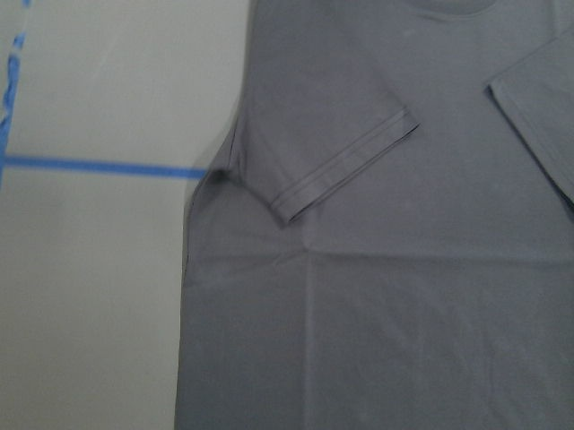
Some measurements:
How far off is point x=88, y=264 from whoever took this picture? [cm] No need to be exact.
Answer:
About 34 cm.
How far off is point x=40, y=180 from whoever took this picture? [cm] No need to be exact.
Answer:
About 34 cm.
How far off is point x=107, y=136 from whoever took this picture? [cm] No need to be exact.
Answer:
About 36 cm.
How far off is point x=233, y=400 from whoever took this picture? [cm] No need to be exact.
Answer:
About 34 cm.
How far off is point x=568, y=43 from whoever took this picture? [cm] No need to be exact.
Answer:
About 46 cm.
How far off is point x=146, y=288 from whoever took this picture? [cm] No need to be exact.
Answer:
About 34 cm.
